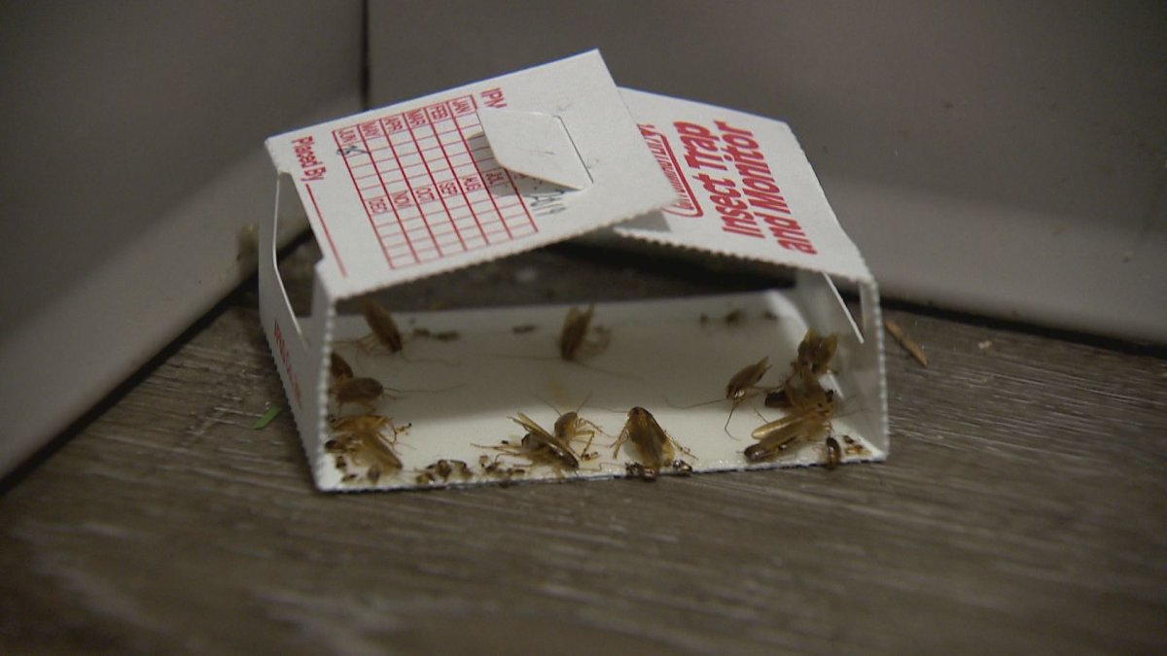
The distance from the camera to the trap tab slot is 0.300 m.
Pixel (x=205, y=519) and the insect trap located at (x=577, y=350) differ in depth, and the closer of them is pixel (x=205, y=519).
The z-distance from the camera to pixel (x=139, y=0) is 0.299 m.
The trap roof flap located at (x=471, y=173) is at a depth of 0.301 m.
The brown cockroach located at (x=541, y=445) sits 0.303 m from the camera.
